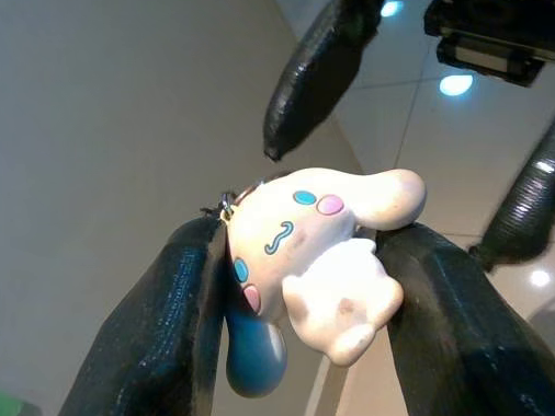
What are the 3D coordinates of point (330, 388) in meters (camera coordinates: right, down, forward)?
(0.101, 0.343, 0.869)

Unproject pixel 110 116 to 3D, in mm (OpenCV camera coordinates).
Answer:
(-180, -98, 475)

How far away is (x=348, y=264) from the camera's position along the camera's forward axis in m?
0.085

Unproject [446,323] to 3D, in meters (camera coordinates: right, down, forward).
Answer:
(0.025, 0.017, 0.067)

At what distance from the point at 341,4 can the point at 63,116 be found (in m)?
0.370

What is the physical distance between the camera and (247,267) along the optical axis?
3.49 inches

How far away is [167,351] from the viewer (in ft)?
0.198

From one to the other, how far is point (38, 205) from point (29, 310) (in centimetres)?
9.8

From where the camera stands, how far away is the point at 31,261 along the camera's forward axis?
41.4 centimetres

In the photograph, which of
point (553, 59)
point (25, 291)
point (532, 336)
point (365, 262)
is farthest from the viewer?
point (25, 291)

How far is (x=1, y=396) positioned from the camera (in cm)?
38.9

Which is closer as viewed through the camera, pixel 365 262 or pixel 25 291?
pixel 365 262

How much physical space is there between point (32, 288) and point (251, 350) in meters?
0.399

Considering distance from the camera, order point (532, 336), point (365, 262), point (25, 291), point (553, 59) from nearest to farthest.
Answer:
point (532, 336)
point (365, 262)
point (553, 59)
point (25, 291)

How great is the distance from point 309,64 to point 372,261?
0.279 ft

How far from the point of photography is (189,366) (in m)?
0.062

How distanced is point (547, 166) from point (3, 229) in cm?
42.3

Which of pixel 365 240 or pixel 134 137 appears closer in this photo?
pixel 365 240

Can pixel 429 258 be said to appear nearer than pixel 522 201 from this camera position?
Yes

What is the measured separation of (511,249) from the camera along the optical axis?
3.98 inches

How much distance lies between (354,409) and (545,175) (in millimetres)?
915

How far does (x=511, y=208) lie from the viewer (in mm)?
102

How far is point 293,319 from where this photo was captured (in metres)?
0.087
